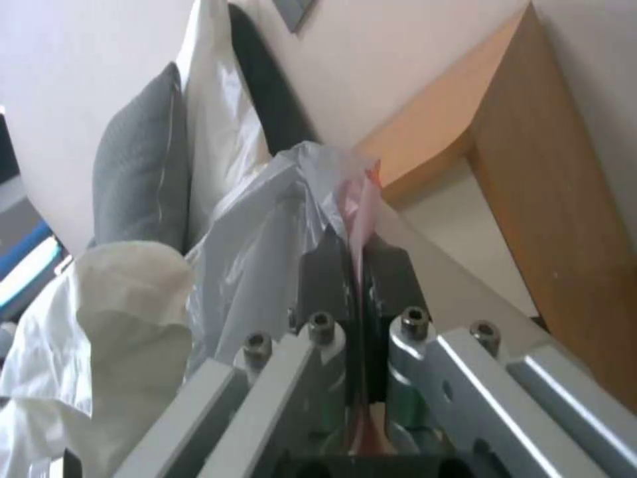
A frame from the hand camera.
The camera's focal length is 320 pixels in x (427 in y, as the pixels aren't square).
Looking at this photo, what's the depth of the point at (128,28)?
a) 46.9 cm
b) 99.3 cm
b
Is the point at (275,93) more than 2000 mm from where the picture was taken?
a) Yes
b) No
b
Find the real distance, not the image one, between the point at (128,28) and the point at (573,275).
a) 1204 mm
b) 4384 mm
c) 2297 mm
a
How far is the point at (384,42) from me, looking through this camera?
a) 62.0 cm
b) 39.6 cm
a
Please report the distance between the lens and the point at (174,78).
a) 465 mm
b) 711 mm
b
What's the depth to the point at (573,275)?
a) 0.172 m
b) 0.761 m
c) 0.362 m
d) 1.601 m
c
